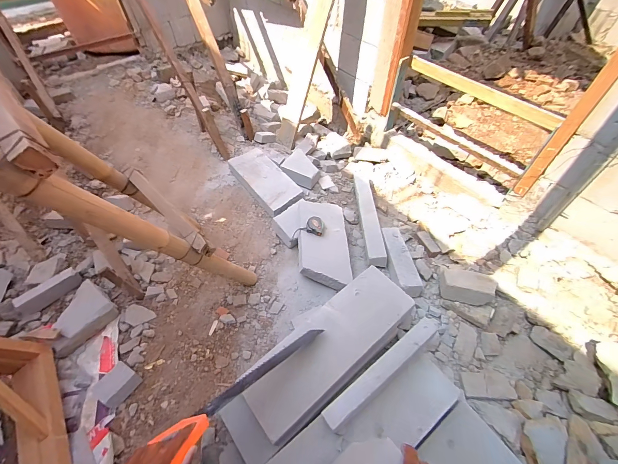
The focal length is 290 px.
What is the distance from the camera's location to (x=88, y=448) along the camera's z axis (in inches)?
34.07

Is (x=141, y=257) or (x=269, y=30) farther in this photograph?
(x=269, y=30)

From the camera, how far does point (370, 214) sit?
1.352 metres

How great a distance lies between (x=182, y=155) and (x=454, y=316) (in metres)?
1.747

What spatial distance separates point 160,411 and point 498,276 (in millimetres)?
1495

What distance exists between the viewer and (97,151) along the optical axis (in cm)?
188.4

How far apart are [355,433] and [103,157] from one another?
202.4 cm

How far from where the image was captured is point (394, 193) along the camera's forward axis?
169.1 centimetres

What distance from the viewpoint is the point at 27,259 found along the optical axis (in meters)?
1.333

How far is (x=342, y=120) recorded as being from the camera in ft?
6.872

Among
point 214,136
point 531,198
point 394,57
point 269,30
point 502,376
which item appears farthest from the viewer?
point 269,30

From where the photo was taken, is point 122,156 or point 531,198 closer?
point 531,198

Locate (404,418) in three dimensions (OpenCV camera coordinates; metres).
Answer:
(0.258, 0.502, 0.784)

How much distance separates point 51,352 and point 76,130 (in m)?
1.678

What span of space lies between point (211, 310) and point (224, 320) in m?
0.082

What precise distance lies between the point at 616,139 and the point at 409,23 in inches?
39.27

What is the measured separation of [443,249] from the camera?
132.6 cm

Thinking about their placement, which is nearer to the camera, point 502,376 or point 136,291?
point 502,376

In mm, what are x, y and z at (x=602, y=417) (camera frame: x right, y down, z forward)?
(889, 562, 883)

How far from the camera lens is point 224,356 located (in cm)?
106.9

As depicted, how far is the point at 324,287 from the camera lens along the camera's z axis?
3.990 feet

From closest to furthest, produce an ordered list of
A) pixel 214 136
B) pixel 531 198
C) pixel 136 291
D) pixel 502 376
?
pixel 502 376 → pixel 136 291 → pixel 531 198 → pixel 214 136

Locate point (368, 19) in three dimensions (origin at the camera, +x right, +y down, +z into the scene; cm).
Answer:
(32.7, -115.4, 158.7)
